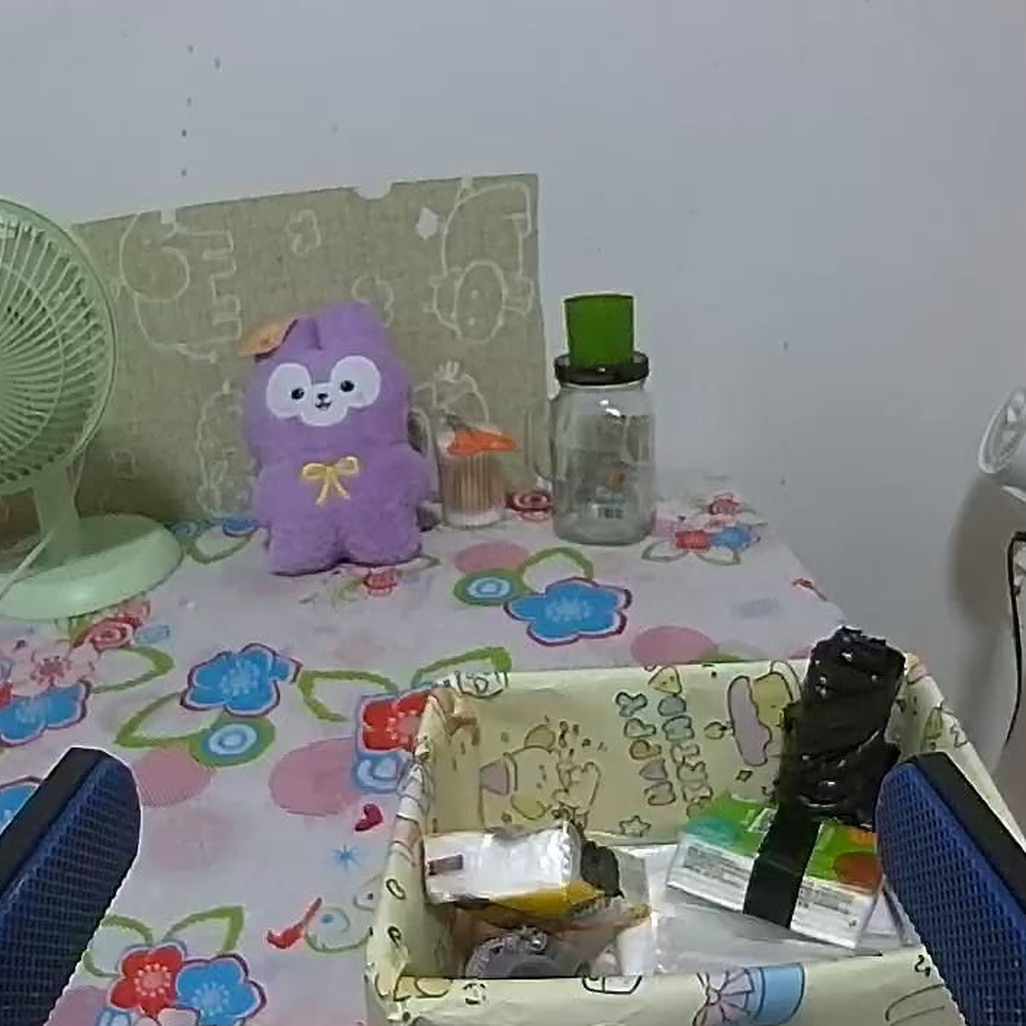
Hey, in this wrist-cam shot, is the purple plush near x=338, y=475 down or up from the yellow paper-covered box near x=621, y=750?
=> up
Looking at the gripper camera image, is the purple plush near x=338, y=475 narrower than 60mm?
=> no
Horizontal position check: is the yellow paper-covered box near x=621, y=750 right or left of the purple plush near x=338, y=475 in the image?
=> right
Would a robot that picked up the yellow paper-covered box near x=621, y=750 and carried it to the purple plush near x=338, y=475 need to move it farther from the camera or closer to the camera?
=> farther
